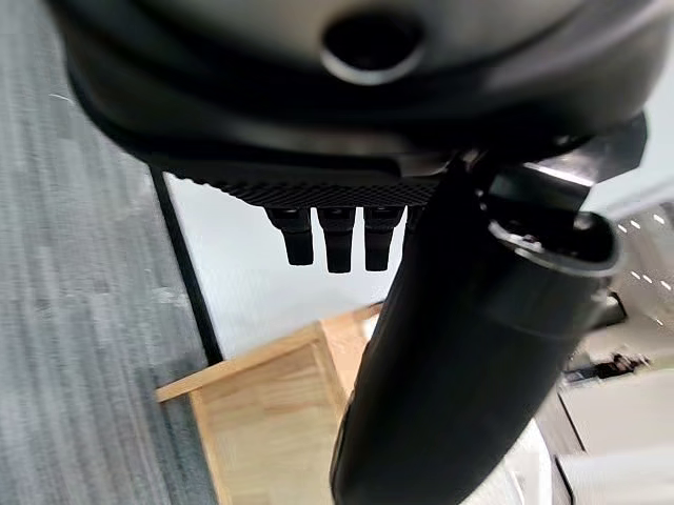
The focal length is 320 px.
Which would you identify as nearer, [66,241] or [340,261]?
[340,261]

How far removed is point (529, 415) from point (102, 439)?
696 millimetres

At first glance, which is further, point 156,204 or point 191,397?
point 156,204

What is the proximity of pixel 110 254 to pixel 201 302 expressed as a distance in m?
0.199

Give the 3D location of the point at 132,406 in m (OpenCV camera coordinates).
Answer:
(-0.398, 0.256, 0.578)

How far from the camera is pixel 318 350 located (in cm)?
42.0

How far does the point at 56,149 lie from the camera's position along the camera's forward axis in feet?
2.057

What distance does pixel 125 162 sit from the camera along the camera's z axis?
2.426 ft

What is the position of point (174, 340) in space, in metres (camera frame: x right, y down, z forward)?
(-0.382, 0.161, 0.685)

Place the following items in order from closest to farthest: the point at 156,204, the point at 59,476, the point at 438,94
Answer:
the point at 438,94, the point at 59,476, the point at 156,204

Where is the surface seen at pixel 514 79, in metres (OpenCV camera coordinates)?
(0.023, -0.026, 0.046)

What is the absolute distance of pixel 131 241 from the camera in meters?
0.689

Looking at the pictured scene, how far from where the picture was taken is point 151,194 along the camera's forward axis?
764mm

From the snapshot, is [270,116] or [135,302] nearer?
[270,116]

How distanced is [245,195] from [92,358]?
659 millimetres

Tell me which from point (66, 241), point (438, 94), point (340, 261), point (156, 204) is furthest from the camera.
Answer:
point (156, 204)

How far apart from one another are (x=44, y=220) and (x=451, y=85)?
2.544 feet

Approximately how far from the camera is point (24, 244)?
1.758 ft

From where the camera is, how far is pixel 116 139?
0.062m

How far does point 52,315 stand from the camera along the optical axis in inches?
20.91

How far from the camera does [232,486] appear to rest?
538 mm

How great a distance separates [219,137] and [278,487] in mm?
561
